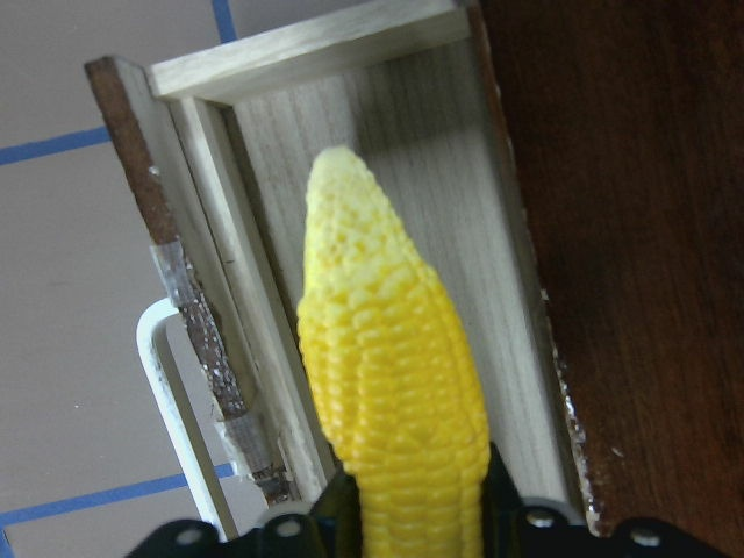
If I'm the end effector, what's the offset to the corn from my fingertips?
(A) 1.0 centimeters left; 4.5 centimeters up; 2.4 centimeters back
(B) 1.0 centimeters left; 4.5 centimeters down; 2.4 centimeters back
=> (A)
